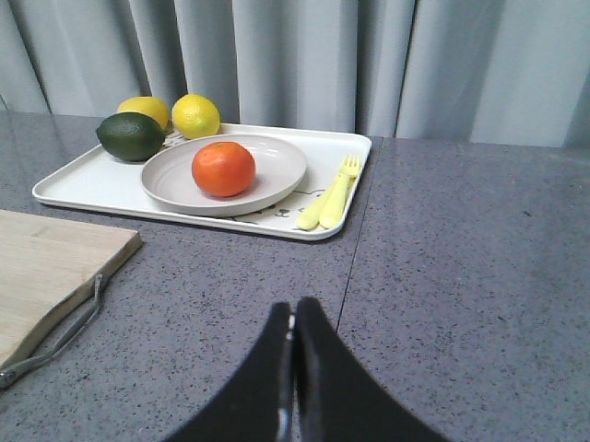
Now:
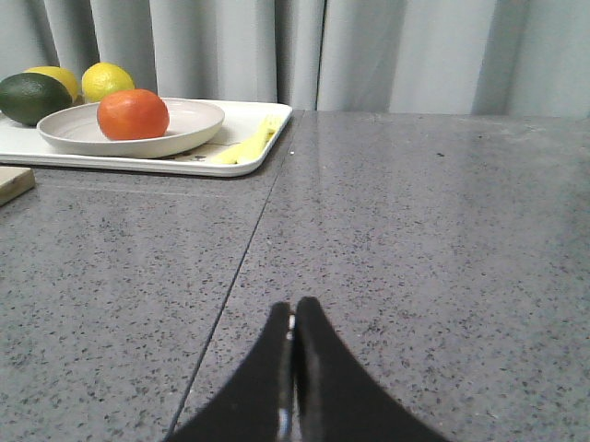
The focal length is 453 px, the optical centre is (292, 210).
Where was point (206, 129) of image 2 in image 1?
[291, 185]
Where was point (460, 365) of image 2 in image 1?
out of view
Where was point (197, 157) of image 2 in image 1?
[282, 212]
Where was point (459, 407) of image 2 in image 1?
out of view
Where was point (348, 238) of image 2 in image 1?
[431, 336]
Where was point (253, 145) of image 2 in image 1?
[335, 201]
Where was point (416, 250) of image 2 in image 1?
[498, 360]
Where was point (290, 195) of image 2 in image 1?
[372, 269]
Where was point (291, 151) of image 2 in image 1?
[371, 202]
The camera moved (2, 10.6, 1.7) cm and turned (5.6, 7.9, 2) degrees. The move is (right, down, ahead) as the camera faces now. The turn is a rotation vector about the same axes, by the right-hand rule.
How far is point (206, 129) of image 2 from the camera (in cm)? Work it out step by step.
Match in image 1: (291, 185)
Lens distortion: small
Corrected for the turn = (291, 185) rotated by (-5.6, -7.9, -2) degrees = (228, 230)
Shift in y = 230 - 129 = 101 px
Pixels from centre = 230 - 210 = 20 px
Depth = (focal length * move down - pixels from centre * move ahead) / shift = (453 * 10.6 - 20 * 1.7) / 101 = (4801.8 - 34) / 101 = 4767.8 / 101 = 47.2 cm
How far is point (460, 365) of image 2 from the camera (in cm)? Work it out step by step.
Match in image 1: out of view, so can't triangulate
Depth by eye: about 21.9 cm
